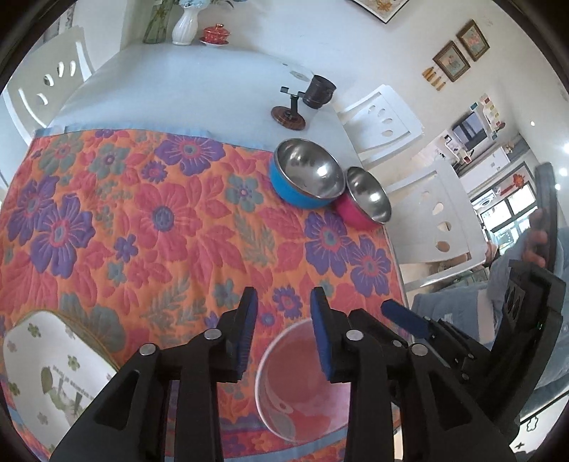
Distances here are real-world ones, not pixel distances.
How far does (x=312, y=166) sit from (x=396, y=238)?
1.531 feet

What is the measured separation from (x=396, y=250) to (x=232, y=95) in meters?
0.656

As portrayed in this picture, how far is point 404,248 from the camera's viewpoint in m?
0.625

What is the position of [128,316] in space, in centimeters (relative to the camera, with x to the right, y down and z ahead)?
(-16.5, 8.6, 18.2)

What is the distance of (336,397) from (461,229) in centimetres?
57.5

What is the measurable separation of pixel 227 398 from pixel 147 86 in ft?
1.969

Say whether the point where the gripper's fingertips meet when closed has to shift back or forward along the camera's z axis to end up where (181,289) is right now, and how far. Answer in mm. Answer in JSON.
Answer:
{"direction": "forward", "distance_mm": 92}

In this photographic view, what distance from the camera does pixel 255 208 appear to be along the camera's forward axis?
0.312m

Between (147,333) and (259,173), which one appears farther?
(259,173)

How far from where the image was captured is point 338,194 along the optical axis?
0.307 meters

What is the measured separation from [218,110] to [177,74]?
0.204 metres

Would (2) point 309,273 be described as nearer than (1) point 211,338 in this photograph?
No

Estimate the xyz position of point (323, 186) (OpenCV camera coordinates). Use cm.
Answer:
(6.5, -8.1, 33.8)

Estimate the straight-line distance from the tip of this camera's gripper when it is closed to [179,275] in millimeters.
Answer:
152

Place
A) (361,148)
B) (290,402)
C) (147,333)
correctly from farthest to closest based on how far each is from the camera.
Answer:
(361,148) > (290,402) > (147,333)

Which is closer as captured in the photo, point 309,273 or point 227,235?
point 227,235

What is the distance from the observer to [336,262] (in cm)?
33.3

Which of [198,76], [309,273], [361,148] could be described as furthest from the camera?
[361,148]

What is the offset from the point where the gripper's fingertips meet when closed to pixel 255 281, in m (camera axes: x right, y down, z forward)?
(-0.033, 0.020, 0.135)

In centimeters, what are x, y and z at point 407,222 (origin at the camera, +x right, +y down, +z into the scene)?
(40.8, -4.9, 63.2)

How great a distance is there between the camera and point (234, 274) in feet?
0.846

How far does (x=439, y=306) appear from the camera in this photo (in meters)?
0.425

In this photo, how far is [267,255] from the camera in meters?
0.288

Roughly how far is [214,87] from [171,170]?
307 mm

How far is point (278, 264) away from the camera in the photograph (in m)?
0.290

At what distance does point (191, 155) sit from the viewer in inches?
12.00

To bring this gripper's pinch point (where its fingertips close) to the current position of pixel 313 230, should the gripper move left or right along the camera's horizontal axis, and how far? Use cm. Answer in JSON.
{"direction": "right", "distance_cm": 4.9}
